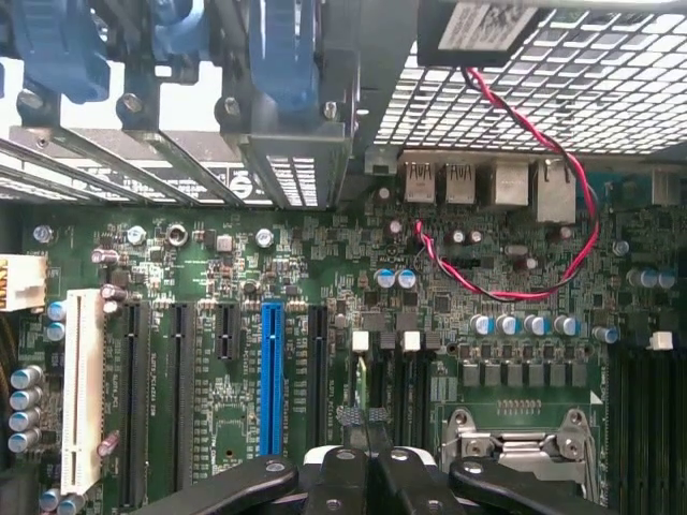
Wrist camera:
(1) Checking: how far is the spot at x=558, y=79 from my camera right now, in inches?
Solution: 4.1
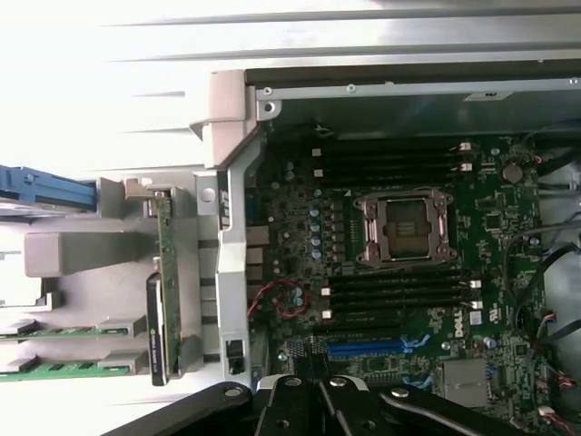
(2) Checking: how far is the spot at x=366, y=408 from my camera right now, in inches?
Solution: 3.6
